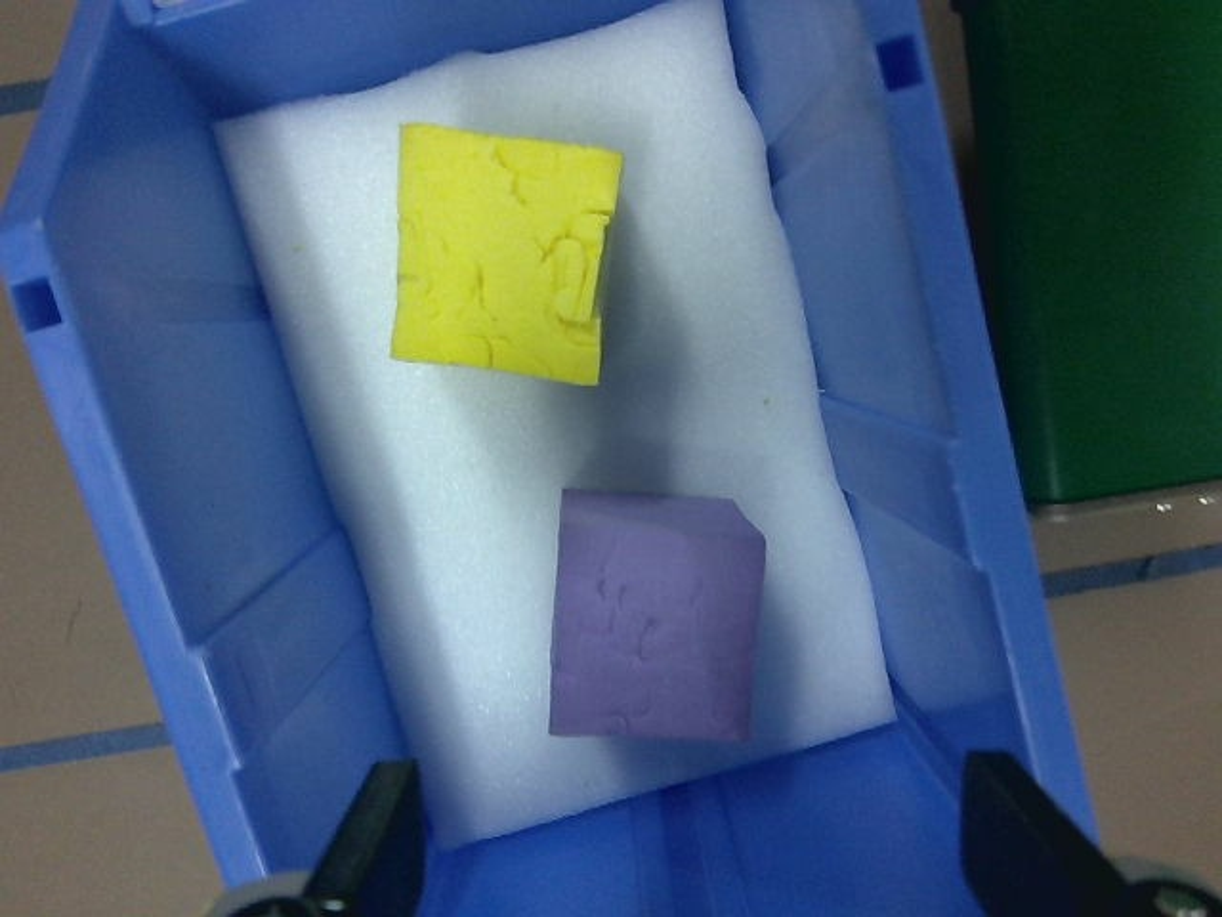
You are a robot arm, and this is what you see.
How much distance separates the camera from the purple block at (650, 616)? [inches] 9.4 in
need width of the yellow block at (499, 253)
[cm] 5.3 cm
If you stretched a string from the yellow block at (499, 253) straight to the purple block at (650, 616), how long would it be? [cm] 10.4 cm
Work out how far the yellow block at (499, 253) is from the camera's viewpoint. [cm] 23.2 cm
